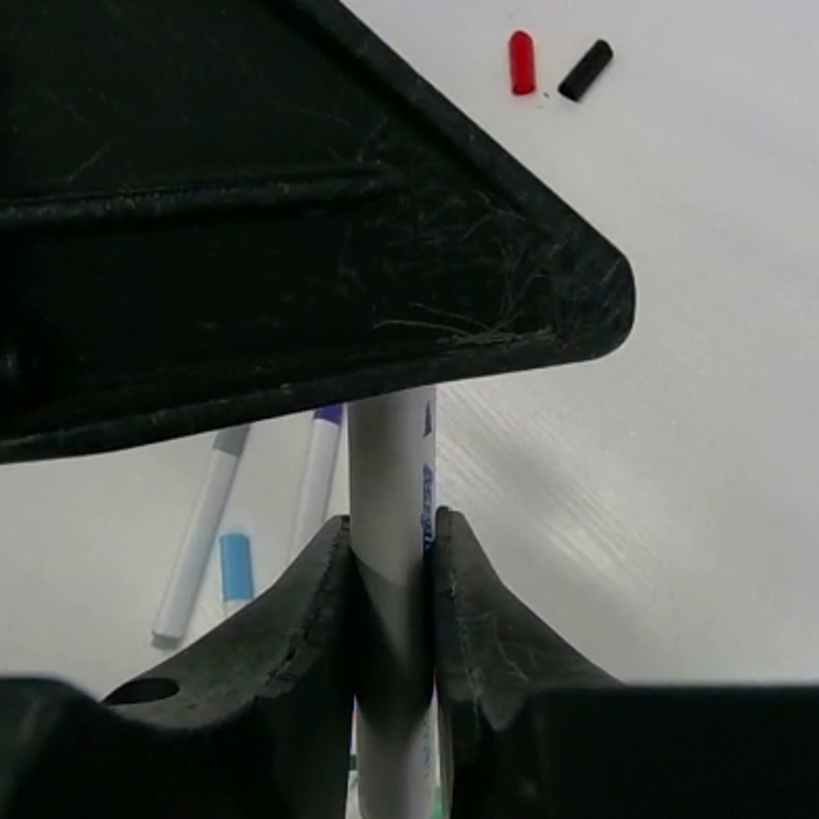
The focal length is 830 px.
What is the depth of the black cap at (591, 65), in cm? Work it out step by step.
True size ≈ 3.2 cm
Endpoints: (565, 98), (608, 46)
Size in the image = √((608 - 565)² + (98 - 46)²) = 67 px
Distance = focal length × true size / size in the image = 830 × 3.2 / 67 = 39.6 cm
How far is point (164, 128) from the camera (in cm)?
8.4
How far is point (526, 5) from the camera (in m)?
0.42
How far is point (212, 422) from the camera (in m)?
0.09
